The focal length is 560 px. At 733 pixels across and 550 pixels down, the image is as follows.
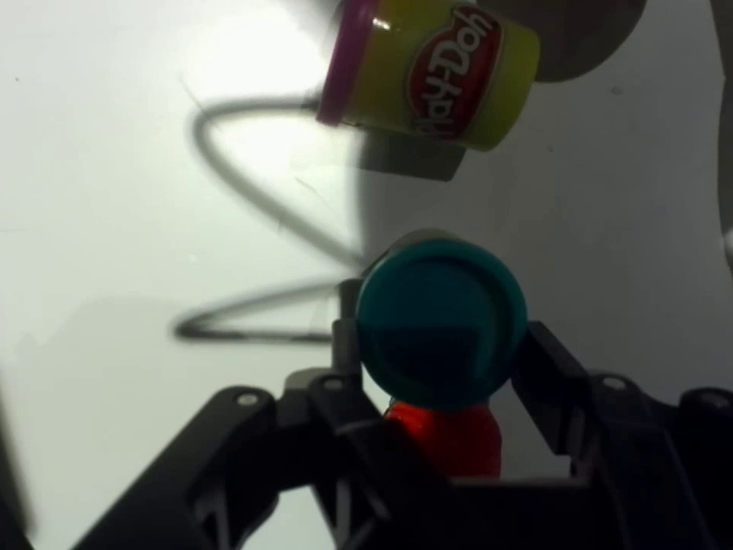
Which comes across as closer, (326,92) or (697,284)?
(326,92)

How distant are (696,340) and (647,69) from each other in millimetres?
103

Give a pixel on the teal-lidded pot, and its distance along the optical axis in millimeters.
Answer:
(441, 298), 162 millimeters

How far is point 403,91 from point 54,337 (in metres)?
0.18

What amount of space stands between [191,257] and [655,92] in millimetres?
177

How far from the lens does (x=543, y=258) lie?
0.702 ft

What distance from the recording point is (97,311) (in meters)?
0.23

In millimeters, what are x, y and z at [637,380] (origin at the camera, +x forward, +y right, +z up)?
(227, 107, -42)

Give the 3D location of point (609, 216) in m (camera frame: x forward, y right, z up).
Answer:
(0.208, 0.088, 0.021)

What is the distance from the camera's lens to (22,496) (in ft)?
0.84

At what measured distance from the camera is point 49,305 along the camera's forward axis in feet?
0.74

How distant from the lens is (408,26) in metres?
0.15

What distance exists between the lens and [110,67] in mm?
199

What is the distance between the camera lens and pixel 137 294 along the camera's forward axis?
0.22m

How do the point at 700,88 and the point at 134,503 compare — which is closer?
the point at 134,503

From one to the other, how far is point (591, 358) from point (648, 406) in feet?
0.35

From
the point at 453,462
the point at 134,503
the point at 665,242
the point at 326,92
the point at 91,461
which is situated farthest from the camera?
the point at 91,461

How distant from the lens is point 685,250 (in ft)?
0.69
